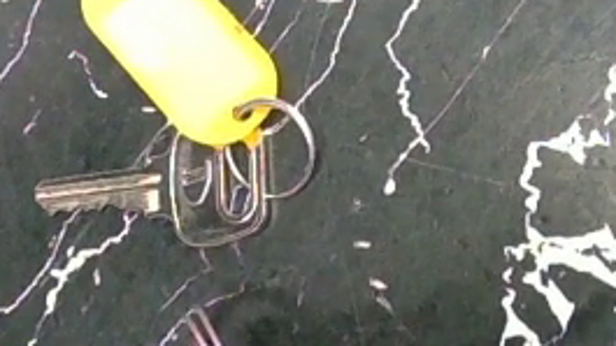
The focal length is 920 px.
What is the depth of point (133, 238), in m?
0.185
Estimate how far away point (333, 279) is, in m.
0.169
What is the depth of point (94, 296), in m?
0.188
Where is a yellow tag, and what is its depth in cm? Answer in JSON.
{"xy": [187, 49], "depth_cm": 17.2}
